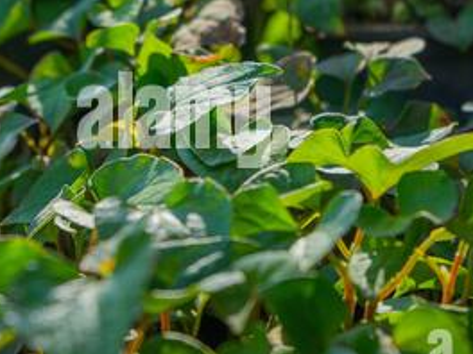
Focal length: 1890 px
> Give your best guess for how wide the plant stem located at (405,270) is.
3 millimetres
> From the camera, how far is the green leaf located at (393,163)?
605 millimetres
